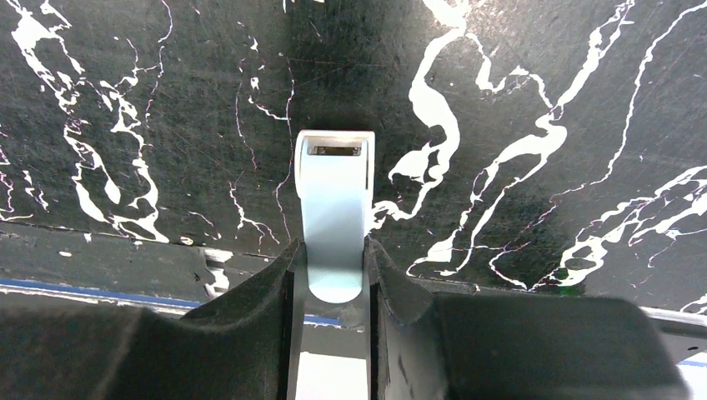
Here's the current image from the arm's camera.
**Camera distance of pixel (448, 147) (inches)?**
5.7

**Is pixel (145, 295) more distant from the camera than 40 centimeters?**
No

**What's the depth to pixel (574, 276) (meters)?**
0.204

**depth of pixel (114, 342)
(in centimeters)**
3.2

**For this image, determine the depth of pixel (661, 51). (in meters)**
0.114

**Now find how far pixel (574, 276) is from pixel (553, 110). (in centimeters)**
11.7

